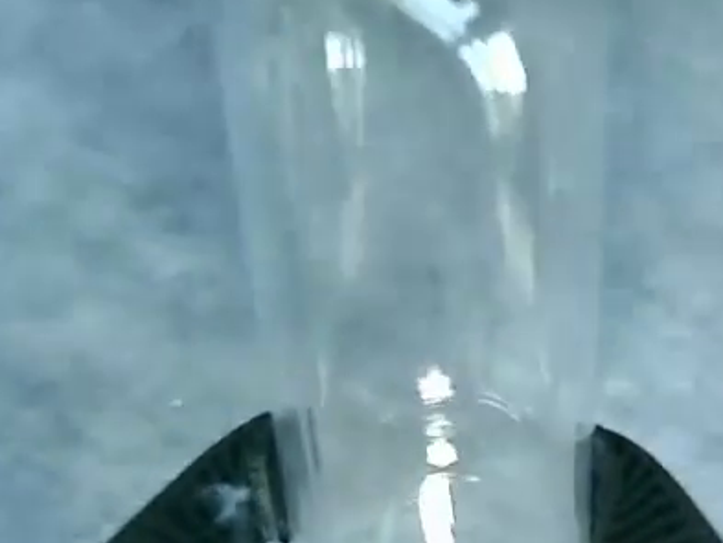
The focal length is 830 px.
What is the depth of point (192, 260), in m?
0.128
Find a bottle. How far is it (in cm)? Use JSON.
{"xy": [411, 35], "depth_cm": 10.4}
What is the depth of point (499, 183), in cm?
11.1
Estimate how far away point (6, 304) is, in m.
0.135
